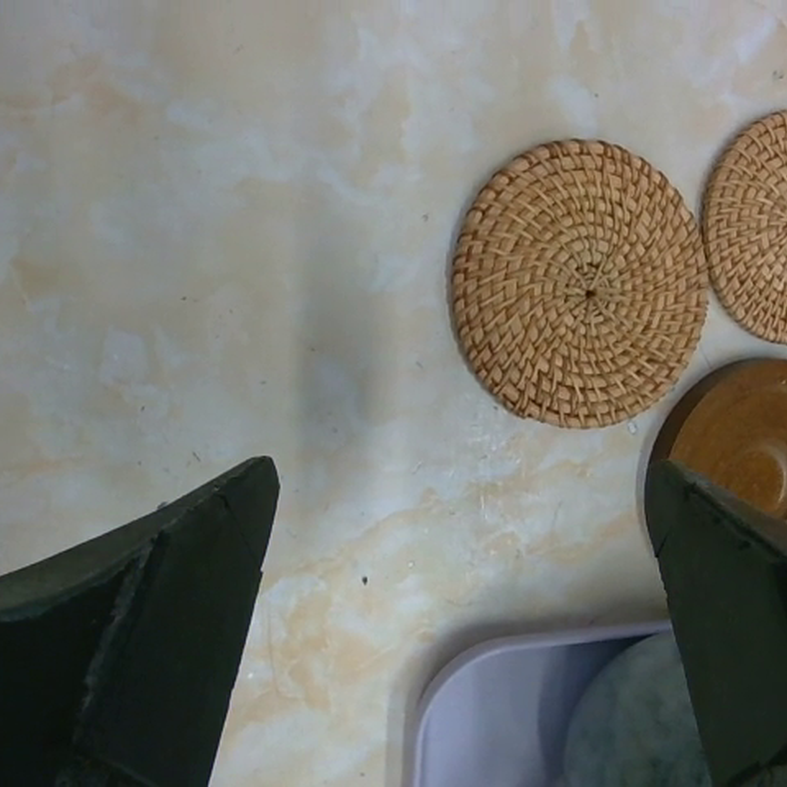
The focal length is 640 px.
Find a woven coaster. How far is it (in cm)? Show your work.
Pixel: (577, 263)
Edges: (578, 141), (578, 427)
Size in the image = 427 - 141 = 286 px
Actual size ≈ 10.5 cm
Depth = focal length × actual size / size in the image = 640 × 10.5 / 286 = 23.5 cm
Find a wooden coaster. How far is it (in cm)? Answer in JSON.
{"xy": [768, 427], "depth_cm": 26.8}
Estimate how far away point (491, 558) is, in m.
0.243
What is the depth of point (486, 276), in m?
0.227
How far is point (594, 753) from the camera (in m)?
0.217
